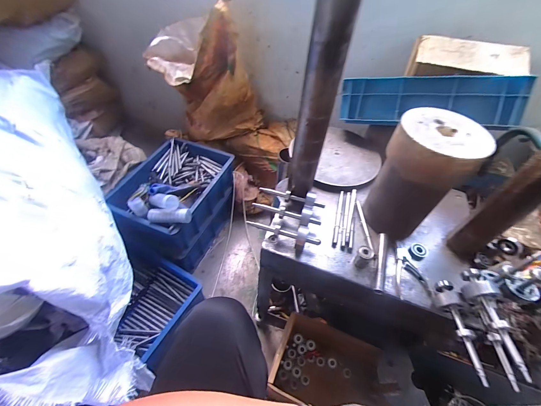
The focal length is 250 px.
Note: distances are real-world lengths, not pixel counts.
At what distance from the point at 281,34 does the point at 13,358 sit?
1229 millimetres

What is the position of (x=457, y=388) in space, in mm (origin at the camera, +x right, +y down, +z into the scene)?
(513, 508, 690)

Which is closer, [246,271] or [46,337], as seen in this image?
[46,337]

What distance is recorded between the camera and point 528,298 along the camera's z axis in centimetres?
47.0

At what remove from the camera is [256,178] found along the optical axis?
1.12 m

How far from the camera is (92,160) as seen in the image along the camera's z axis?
89.8 cm

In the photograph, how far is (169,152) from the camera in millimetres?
1016

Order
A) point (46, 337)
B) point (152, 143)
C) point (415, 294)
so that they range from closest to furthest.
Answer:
point (415, 294)
point (46, 337)
point (152, 143)

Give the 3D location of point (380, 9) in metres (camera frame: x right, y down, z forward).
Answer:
(0.353, -0.621, 0.810)

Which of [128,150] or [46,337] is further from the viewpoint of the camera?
[128,150]

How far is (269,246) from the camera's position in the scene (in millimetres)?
561

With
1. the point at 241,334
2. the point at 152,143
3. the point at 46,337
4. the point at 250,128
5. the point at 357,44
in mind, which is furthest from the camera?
the point at 152,143

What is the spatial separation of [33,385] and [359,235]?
27.53 inches

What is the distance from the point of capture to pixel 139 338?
2.463 feet

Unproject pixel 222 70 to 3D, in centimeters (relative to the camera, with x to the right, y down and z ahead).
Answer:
(-18.9, -51.5, 98.2)

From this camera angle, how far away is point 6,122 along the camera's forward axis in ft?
2.06

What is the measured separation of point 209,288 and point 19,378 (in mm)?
526

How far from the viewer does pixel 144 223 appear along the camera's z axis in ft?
2.52

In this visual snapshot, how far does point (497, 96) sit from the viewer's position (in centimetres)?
60.8

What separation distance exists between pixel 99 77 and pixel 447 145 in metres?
1.62

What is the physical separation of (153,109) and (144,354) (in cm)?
129.9

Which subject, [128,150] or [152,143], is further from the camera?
[152,143]

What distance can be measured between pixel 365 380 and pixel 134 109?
5.482 ft
